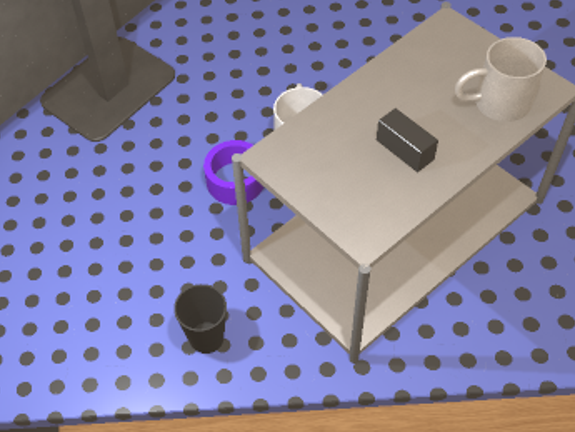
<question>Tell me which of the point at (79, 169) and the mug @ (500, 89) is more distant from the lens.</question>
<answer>point at (79, 169)</answer>
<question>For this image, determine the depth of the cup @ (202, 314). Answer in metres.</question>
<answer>1.28</answer>
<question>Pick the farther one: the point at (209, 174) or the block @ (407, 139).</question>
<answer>point at (209, 174)</answer>
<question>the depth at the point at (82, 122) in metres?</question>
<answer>1.52</answer>
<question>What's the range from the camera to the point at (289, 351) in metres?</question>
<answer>1.28</answer>
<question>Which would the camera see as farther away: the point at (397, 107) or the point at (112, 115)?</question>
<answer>point at (112, 115)</answer>
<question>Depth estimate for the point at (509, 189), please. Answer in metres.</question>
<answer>1.42</answer>
